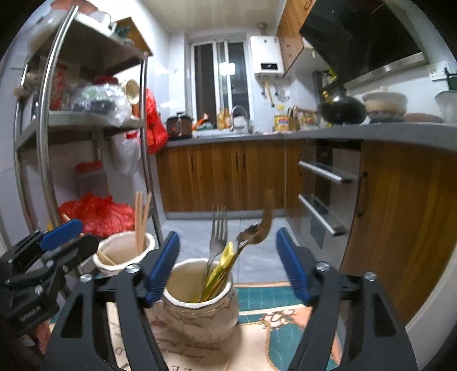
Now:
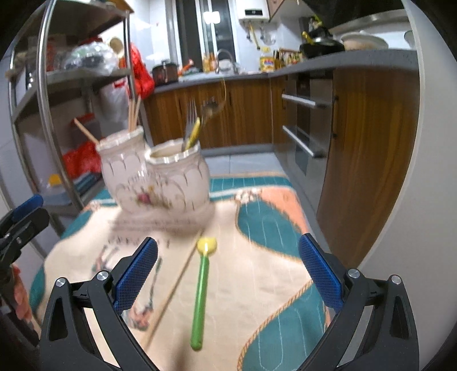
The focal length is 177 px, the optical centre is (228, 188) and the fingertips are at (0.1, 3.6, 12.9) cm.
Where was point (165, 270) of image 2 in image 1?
out of view
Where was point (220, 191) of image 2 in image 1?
[247, 310]
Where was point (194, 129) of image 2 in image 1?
[223, 254]
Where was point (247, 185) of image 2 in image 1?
[278, 304]
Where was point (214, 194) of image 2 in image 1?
[239, 313]
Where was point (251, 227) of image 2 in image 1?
[283, 357]
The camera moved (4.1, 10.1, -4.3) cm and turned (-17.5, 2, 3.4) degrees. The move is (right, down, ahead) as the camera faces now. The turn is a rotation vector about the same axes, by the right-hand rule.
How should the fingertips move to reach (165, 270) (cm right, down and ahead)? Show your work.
Same point in image 1: out of view, so can't triangulate
Depth by eye ~ 18.0 cm
Right of the camera ~ -7.4 cm
Down from the camera ~ 9.6 cm
Offset = (right, down, depth) - fingertips = (-7.4, 9.6, 18.0) - (0.1, 3.6, 12.9) = (-7.5, 6.0, 5.1) cm
Between the fingers? no
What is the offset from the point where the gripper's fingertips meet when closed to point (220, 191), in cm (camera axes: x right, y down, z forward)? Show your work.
Same point in image 1: (247, 310)
Lens distortion: too large to triangulate
Depth by eye ~ 30.8 cm
Right of the camera = (x - centre x) * depth / focal length = (220 - 228) * 30.8 / 177 = -1.4 cm
Down from the camera = (y - centre y) * depth / focal length = (191 - 188) * 30.8 / 177 = 0.5 cm
Offset = (right, down, depth) - fingertips = (-1.4, 0.5, 30.8) - (0.1, 3.6, 12.9) = (-1.5, -3.1, 17.9) cm
Between the fingers? no
